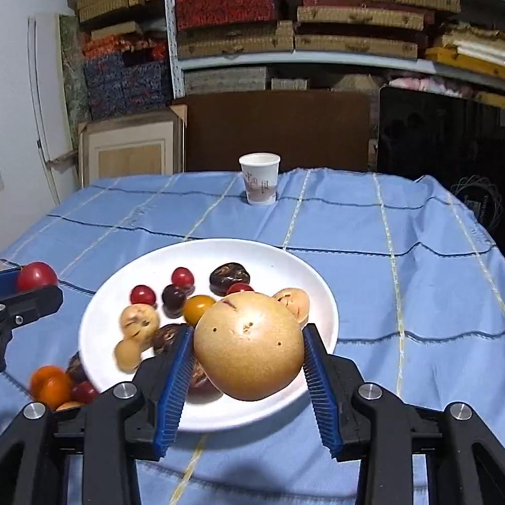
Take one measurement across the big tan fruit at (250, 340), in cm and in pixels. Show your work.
Physical size ≈ 4.2 cm
Edges: (246, 401), (254, 291)
Apparent size = √((254 - 246)² + (401 - 291)²) = 110 px
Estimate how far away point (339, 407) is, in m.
0.07
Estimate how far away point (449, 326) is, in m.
0.29
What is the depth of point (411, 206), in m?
0.53
